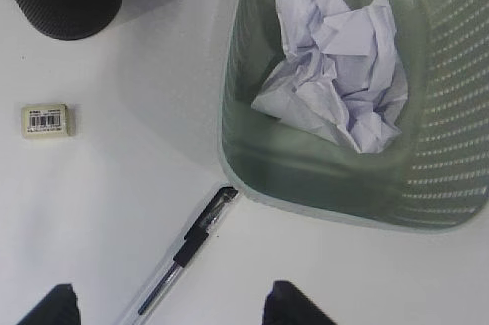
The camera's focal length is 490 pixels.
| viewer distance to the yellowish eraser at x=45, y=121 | 14.0 inches |
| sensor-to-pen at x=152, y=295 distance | 13.7 inches |
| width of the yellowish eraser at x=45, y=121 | 1.3 inches |
